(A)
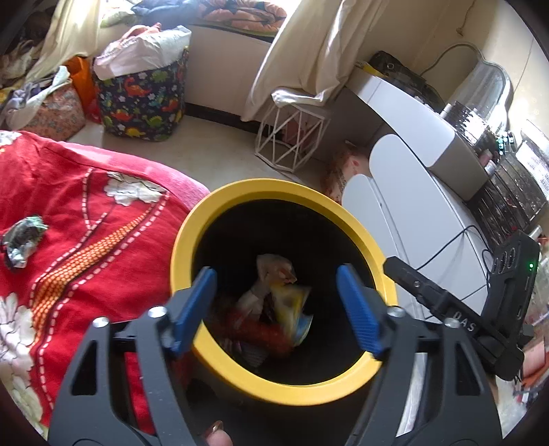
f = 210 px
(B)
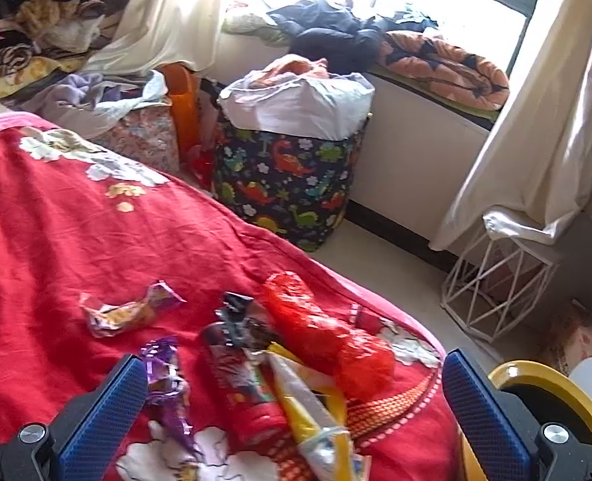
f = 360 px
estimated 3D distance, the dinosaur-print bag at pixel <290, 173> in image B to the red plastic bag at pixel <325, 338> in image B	944mm
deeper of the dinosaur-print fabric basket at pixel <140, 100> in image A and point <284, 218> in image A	the dinosaur-print fabric basket at pixel <140, 100> in image A
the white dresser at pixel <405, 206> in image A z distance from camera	507mm
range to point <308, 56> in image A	872mm
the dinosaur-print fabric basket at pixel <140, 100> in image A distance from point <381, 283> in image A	1135mm
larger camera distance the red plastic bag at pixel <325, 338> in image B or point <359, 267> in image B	point <359, 267> in image B
